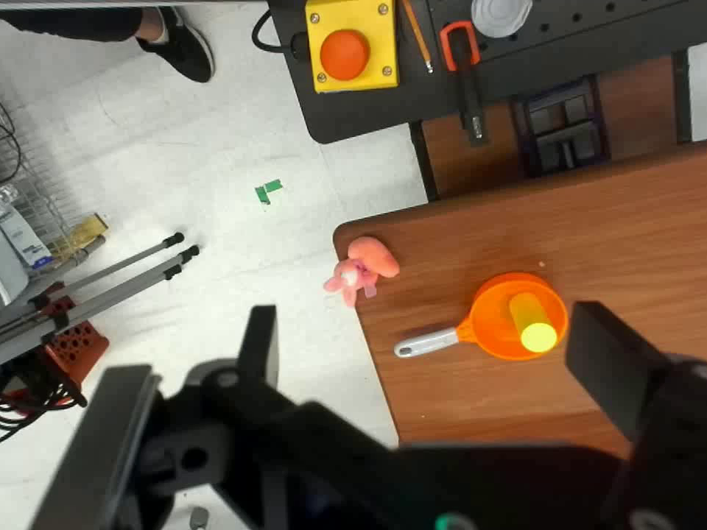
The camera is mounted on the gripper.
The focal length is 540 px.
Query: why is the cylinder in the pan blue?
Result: it's not blue, it's yellow.
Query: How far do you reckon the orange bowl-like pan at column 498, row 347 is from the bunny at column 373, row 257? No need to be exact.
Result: Approximately 16 centimeters.
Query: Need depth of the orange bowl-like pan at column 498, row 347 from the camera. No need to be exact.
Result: Approximately 55 centimeters.
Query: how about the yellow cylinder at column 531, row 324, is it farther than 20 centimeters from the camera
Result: Yep.
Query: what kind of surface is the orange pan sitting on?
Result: it's on a brown table top with a wood-grain look.
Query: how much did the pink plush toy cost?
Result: i can't tell its price from a photo.
